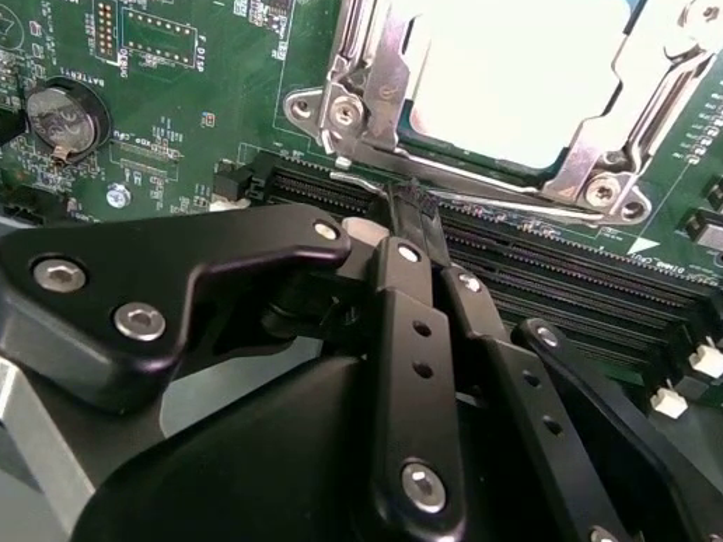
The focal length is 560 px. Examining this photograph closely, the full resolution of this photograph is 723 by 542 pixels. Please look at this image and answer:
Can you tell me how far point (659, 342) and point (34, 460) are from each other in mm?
167

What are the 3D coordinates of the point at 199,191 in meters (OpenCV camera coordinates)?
(-0.050, -0.025, 0.170)

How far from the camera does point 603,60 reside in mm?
122

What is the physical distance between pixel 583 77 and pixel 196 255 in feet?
0.31

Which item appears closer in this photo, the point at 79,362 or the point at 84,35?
the point at 79,362

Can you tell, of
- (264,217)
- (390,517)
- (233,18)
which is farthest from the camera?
(233,18)

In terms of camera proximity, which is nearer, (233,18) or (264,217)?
(264,217)

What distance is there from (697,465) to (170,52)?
19.9 cm

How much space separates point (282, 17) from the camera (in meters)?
0.13

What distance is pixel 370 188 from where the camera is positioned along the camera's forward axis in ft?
0.51

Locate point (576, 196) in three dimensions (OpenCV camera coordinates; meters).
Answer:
(0.056, -0.019, 0.144)

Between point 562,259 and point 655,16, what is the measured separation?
0.07 meters

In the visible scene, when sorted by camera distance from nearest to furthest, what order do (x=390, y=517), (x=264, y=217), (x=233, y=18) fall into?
(x=390, y=517) < (x=264, y=217) < (x=233, y=18)

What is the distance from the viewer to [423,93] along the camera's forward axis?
0.13 m

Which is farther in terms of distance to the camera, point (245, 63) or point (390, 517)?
point (245, 63)

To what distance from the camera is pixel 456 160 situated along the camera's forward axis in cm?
14.6

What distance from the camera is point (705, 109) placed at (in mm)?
131

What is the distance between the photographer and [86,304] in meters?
0.07

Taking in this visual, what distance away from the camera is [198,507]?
0.06 metres

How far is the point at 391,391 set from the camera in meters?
0.08

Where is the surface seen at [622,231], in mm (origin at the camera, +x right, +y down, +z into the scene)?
(74, -11, 155)

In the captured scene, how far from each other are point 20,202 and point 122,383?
14.1 centimetres

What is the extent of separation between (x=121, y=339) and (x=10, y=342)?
0.01 metres
